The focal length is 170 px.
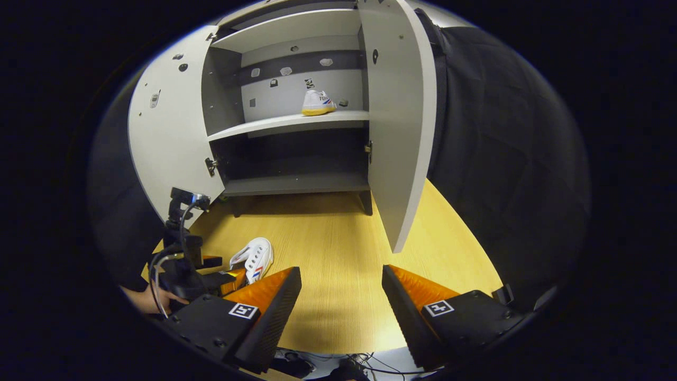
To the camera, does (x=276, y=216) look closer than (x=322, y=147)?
Yes

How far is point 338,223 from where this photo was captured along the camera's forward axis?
505 mm

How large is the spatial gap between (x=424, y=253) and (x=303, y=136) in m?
0.653

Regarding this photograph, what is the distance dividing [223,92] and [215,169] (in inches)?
12.73

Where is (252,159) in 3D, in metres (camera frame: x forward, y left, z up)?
(0.690, 0.395, 0.186)

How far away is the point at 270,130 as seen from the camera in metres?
0.643

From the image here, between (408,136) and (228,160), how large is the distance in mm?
570

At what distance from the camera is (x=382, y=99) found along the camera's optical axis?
235 millimetres

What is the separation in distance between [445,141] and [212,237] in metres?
1.264

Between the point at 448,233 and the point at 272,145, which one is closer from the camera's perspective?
the point at 448,233

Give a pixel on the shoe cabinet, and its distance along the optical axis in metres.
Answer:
[296,123], 0.351 metres

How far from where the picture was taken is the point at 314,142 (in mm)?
682

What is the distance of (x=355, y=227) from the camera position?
0.485 metres

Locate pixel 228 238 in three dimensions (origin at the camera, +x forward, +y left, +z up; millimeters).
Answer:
(450, 362, -162)

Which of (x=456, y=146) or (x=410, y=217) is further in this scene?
(x=456, y=146)

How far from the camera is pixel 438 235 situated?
0.422 metres

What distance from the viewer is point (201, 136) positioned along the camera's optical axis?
1.054 ft

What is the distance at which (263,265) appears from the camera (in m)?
0.325
